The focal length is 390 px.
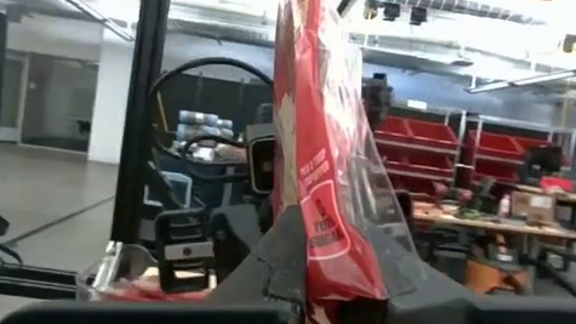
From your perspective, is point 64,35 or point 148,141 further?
point 64,35

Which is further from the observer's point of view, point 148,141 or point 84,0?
point 84,0

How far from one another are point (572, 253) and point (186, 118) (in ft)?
11.121

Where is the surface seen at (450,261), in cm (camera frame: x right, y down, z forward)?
(110.3, 67.5, 272.1)

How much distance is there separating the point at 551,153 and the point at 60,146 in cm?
518.0

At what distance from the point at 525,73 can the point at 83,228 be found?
15.602 feet

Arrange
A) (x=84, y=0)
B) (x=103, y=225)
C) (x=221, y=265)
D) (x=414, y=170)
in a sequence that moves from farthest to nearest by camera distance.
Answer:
(x=84, y=0) > (x=414, y=170) > (x=103, y=225) > (x=221, y=265)

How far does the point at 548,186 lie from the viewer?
11.494 feet

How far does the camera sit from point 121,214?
58.6 cm

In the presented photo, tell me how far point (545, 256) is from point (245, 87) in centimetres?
300.4

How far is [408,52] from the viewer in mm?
4374

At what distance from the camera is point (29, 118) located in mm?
4274

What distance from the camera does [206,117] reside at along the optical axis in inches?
98.82

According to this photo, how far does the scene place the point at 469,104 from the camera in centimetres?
443.6

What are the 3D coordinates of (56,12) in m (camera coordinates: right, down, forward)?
(-2.592, -1.669, 4.199)

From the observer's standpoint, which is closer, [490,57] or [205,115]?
[205,115]

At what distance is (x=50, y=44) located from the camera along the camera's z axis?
424.6 cm

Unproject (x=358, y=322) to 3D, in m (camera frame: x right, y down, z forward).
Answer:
(0.012, 0.028, 0.071)

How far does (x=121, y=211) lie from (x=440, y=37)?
4.360 m

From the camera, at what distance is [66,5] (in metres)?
4.204

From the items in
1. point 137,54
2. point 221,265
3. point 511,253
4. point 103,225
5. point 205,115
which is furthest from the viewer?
point 103,225

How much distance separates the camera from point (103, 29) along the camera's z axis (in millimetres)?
4397

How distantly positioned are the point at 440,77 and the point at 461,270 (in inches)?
97.57
